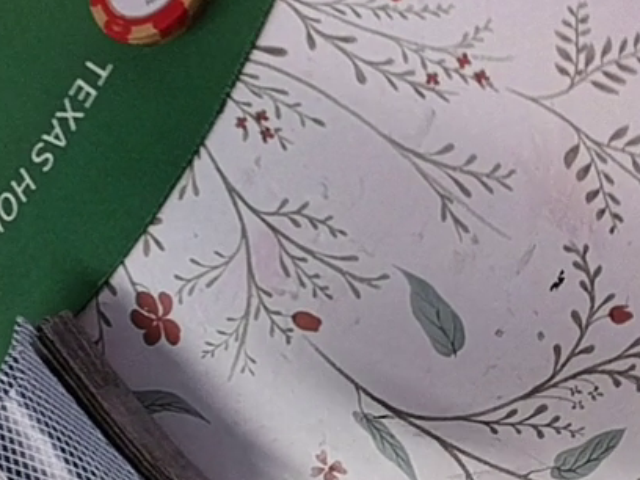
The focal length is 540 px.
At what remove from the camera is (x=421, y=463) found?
140 millimetres

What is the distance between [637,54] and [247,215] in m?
0.120

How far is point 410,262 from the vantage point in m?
0.140

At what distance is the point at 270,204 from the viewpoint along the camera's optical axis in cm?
14.8

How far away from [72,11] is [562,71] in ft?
0.513

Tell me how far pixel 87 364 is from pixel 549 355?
13.0cm

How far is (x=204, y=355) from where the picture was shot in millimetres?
154

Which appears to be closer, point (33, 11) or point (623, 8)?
point (623, 8)

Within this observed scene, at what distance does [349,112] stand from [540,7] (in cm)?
6.2

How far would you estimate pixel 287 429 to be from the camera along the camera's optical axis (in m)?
0.149

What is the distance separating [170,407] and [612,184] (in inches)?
5.69

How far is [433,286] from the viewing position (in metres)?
0.139

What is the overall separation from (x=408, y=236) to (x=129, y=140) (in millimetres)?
88

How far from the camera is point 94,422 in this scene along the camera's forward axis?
129mm

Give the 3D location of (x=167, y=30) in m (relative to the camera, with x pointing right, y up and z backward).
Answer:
(-0.043, 0.060, -0.140)

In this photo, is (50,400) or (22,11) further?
(22,11)

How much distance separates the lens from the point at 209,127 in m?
0.150

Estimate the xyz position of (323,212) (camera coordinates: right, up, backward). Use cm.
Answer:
(0.1, 0.7, -14.5)

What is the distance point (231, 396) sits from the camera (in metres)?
0.153

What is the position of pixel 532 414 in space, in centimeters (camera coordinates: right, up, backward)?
(5.8, -4.7, -13.3)

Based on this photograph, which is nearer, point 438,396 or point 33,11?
point 438,396
